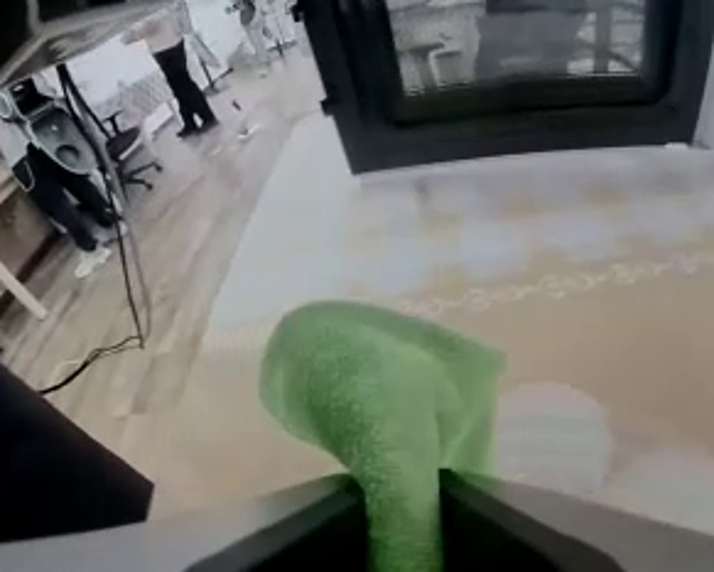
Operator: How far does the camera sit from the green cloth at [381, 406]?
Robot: Roughly 0.101 m.
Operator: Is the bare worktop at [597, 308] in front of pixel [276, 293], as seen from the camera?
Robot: yes
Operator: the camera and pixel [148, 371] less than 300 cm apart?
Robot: yes
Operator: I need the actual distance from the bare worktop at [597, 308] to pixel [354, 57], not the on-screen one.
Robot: They're about 0.272 m apart.
